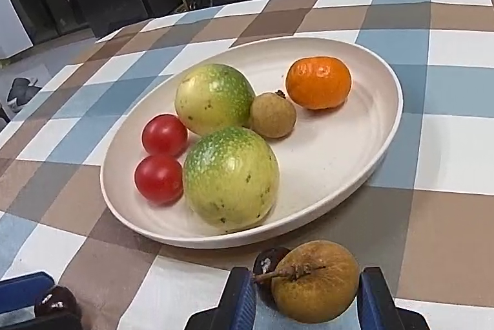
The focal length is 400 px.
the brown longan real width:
28 mm
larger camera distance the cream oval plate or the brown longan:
the cream oval plate
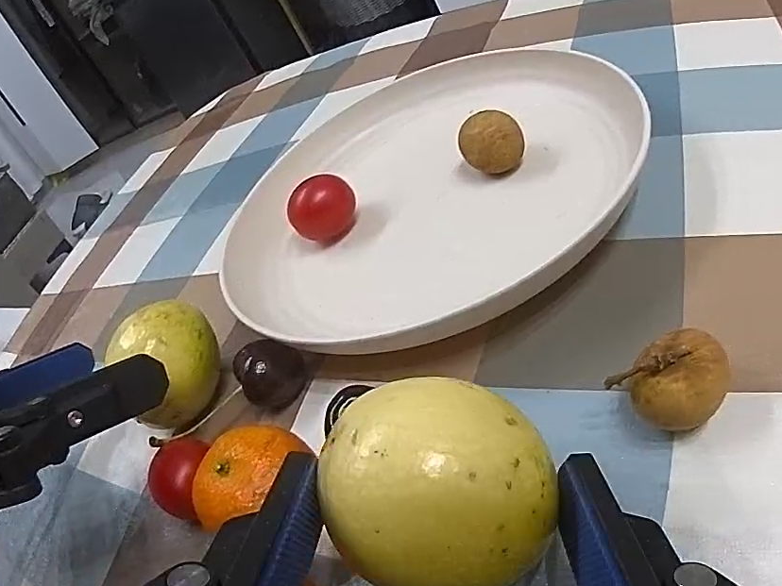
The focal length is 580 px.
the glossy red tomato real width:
33 mm
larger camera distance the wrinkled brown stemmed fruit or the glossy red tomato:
the glossy red tomato
